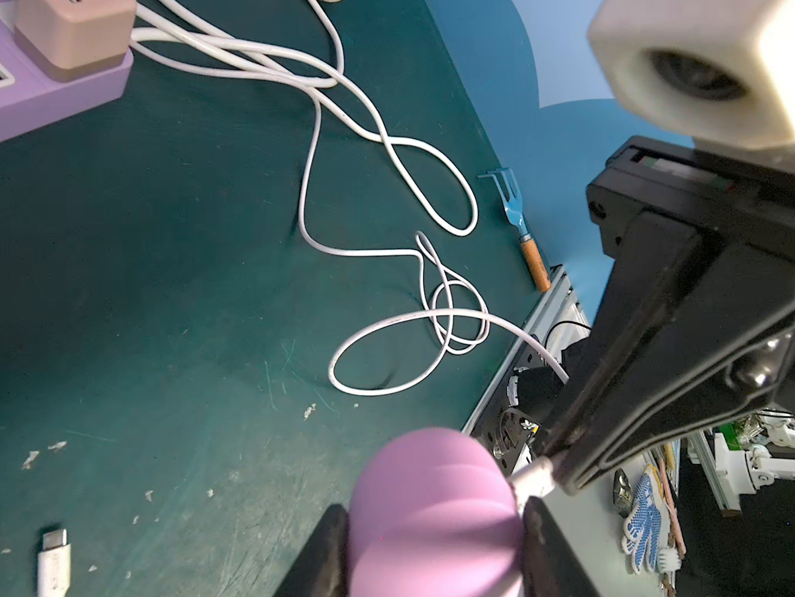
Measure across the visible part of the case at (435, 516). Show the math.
Actual span ≈ 3.7 cm
Edge pixels: (348, 516), (520, 516)
Span in pixels = 520 - 348 = 172 px
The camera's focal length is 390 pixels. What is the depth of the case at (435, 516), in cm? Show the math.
Depth = focal length * actual span / span in pixels = 390 * 3.7 / 172 = 8.4 cm
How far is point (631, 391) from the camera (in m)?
0.124
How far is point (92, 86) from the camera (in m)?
0.220
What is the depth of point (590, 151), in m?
0.611
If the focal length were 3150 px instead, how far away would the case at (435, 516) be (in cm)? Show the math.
Depth = focal length * actual span / span in pixels = 3150 * 3.7 / 172 = 67.8 cm
